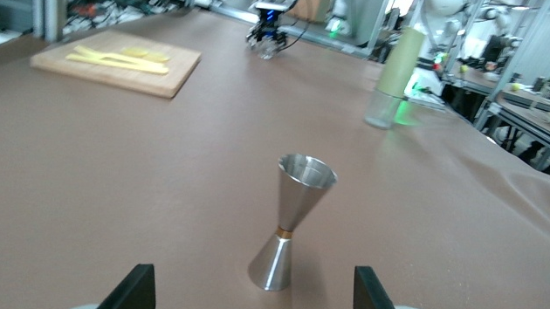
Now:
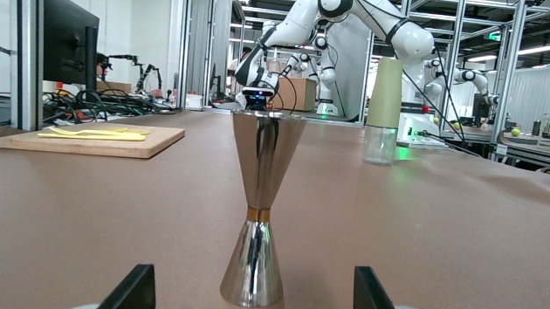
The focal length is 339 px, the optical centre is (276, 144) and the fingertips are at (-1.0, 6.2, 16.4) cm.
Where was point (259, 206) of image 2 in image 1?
[286, 228]
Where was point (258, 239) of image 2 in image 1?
[282, 248]
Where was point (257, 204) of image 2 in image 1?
[287, 228]
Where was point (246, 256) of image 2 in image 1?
[271, 257]
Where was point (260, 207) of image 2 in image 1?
[287, 229]
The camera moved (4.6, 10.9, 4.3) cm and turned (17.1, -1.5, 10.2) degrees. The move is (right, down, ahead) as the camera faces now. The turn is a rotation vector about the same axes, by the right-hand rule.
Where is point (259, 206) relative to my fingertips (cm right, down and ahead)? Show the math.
Same point in image 1: (286, 228)
Lens distortion: small
With the camera's turn undone = (286, 228) rotated by (-17.1, 1.5, -10.2) degrees = (323, 343)
Shift in y = 343 - 206 = 137 px
Pixels from centre = 343 - 144 = 199 px
Depth = (focal length · move down - pixels from centre · move ahead) / shift = (339 · 10.9 - 199 · 4.3) / 137 = (3695.1 - 855.7) / 137 = 2839.4 / 137 = 20.7 cm
Right of the camera = (x - centre x) · depth / focal length = (259 - 276) · 20.7 / 339 = -1.0 cm
Down from the camera = (y - centre y) · depth / focal length = (206 - 144) · 20.7 / 339 = 3.8 cm
Offset = (right, down, depth) - fingertips = (-1.0, 3.8, 20.7) - (-1.0, 6.2, 16.4) = (0.0, -2.4, 4.3) cm
Between the fingers? no
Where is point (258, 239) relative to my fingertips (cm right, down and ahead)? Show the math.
Same point in image 1: (282, 248)
Lens distortion: small
With the camera's turn undone = (282, 248) rotated by (-17.1, 1.5, -10.2) degrees = (324, 369)
Shift in y = 369 - 239 = 130 px
Pixels from centre = 369 - 144 = 225 px
Depth = (focal length · move down - pixels from centre · move ahead) / shift = (339 · 10.9 - 225 · 4.3) / 130 = (3695.1 - 967.5) / 130 = 2727.6 / 130 = 21.0 cm
Right of the camera = (x - centre x) · depth / focal length = (258 - 276) · 21.0 / 339 = -1.1 cm
Down from the camera = (y - centre y) · depth / focal length = (239 - 144) · 21.0 / 339 = 5.9 cm
Offset = (right, down, depth) - fingertips = (-1.1, 5.9, 21.0) - (-1.0, 6.2, 16.4) = (-0.1, -0.3, 4.6) cm
Between the fingers? no
